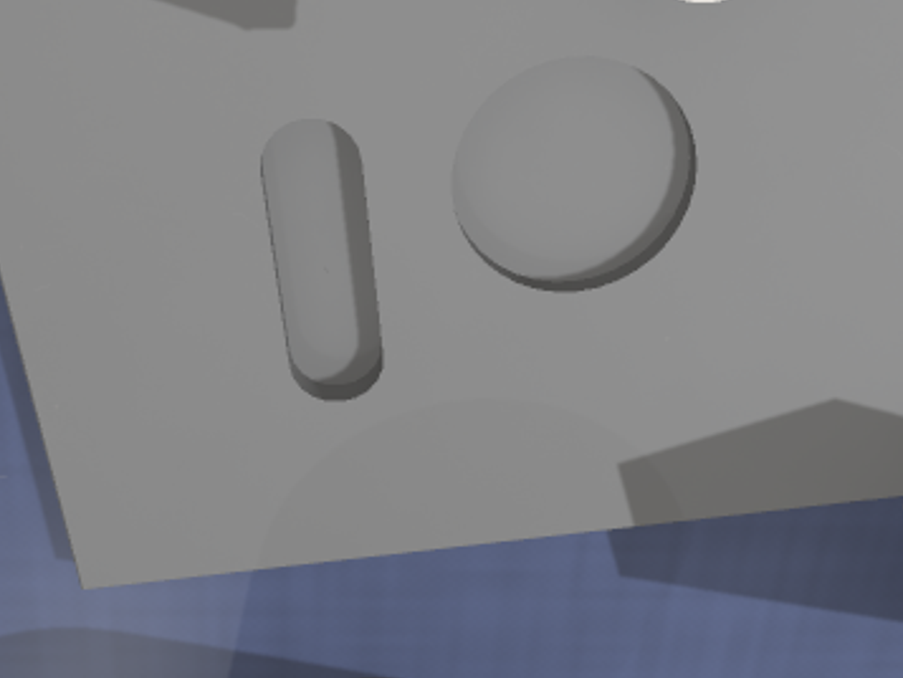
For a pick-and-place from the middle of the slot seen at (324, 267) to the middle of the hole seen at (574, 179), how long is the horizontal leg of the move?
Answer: 43 millimetres
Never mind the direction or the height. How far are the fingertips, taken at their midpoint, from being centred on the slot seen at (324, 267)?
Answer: 20 millimetres
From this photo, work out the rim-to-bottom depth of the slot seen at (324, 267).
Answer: 6 millimetres
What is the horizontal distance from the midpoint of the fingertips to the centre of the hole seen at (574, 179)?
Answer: 25 millimetres
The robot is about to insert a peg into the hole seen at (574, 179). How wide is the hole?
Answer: 40 millimetres
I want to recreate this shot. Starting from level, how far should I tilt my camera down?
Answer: 63 degrees
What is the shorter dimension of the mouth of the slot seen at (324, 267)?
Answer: 16 millimetres
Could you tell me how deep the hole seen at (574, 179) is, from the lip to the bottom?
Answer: 4 millimetres
